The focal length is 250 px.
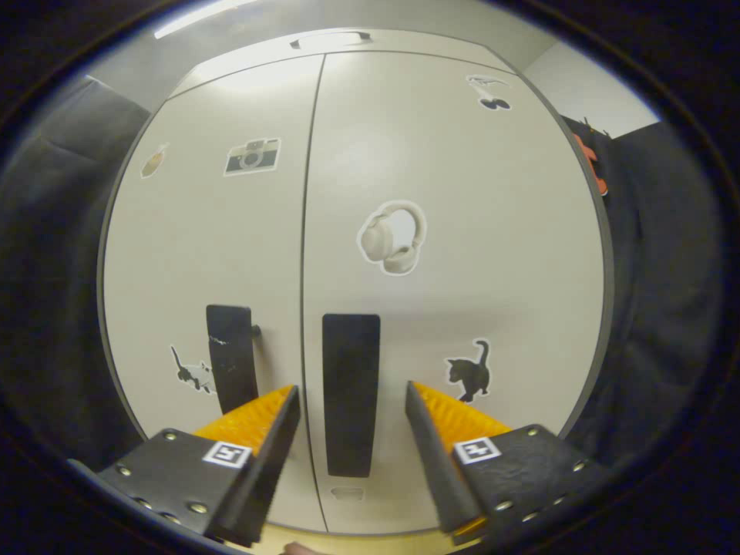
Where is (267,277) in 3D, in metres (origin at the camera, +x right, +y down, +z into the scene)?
(-0.071, 0.000, 0.162)

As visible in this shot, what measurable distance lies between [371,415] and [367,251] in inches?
4.72

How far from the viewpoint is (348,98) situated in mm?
169

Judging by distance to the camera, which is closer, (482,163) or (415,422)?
(415,422)

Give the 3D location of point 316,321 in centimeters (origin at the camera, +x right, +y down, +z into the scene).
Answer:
(-3.6, 3.4, 16.3)

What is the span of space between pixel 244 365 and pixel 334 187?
14.7 cm

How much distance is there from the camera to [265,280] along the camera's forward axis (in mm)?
162

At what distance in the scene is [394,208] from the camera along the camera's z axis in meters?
0.166

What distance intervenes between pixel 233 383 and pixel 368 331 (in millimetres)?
93

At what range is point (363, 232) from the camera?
16.5cm

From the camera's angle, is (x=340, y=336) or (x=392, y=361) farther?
(x=392, y=361)

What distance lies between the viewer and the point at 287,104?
0.168 metres

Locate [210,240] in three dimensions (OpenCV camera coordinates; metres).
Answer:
(-0.122, -0.034, 0.161)

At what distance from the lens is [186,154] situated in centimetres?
16.3

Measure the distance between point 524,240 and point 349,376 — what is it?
0.557 ft

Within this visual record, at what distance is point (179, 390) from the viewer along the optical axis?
0.157 metres

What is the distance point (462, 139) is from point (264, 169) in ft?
0.544

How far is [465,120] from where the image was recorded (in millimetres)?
170

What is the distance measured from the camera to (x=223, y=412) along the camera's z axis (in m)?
0.123

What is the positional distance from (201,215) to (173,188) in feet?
0.190

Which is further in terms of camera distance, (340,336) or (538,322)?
(538,322)
